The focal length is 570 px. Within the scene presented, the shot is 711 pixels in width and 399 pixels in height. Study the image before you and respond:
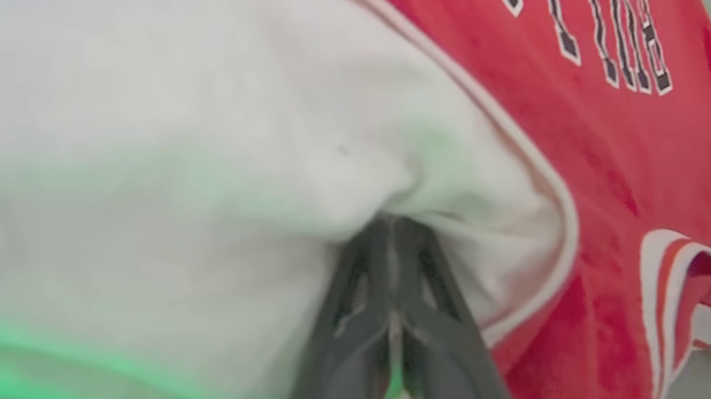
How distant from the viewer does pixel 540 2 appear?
0.626 ft

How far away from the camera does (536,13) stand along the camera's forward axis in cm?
18.7

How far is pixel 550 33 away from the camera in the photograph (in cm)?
19.1

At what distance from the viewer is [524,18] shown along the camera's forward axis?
0.589 feet

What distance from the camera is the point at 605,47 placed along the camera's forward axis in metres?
0.219
